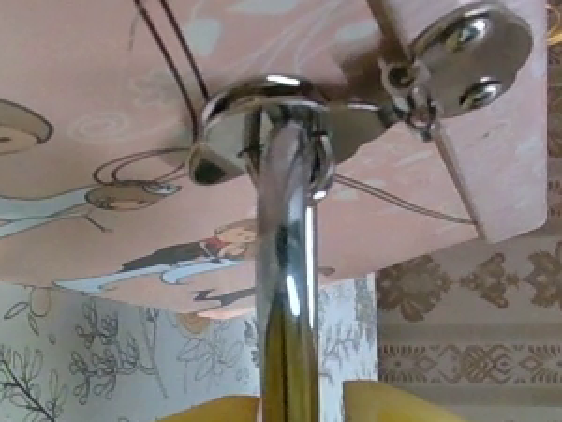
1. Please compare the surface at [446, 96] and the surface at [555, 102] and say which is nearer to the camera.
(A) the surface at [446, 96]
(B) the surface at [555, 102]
(A)
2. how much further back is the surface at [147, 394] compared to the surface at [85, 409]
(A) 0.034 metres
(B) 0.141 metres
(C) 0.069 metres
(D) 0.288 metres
(A)
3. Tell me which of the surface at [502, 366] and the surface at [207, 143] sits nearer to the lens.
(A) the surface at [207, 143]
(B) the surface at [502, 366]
(A)
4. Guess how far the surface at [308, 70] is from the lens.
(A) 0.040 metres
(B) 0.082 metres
(B)
